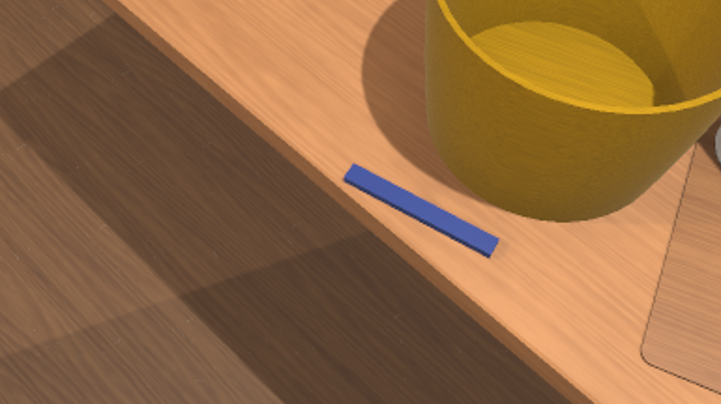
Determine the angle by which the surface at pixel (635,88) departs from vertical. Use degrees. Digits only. 90
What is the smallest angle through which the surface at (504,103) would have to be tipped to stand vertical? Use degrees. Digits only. 3
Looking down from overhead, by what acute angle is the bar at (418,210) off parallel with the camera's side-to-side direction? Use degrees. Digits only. 30
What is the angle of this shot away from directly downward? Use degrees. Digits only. 29
